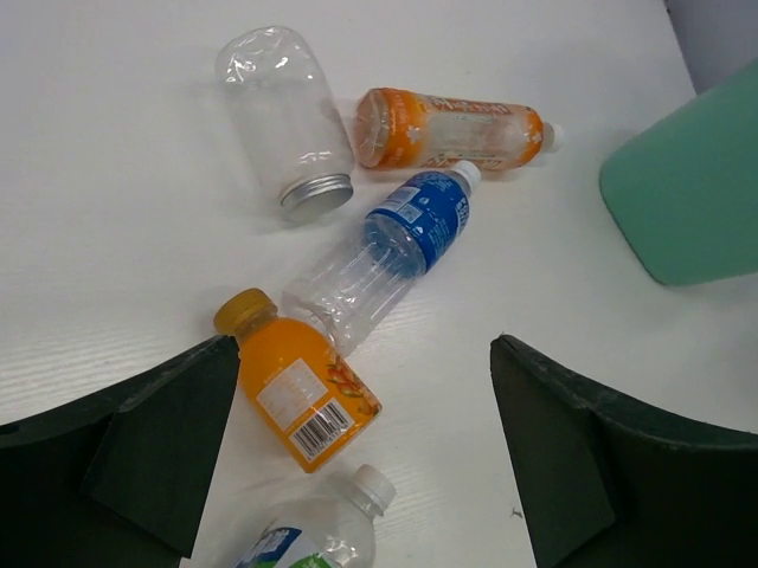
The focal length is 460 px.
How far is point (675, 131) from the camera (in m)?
0.465
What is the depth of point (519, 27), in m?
0.553
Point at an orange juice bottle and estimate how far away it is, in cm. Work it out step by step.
Location: (303, 389)
Edge pixels: (229, 300), (346, 441)
Apparent size = √((346 − 229)² + (441 − 300)²) = 183 px
Real size ≈ 11.5 cm
Distance = focal length × real size ÷ apparent size = 460 × 11.5 ÷ 183 = 28.9 cm
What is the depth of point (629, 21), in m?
0.676
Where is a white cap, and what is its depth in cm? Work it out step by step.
Location: (377, 488)
Edge pixels: (359, 469), (390, 502)
Apparent size = √((390 − 359)² + (502 − 469)²) = 45 px
Real size ≈ 2.8 cm
Distance = focal length × real size ÷ apparent size = 460 × 2.8 ÷ 45 = 28.6 cm
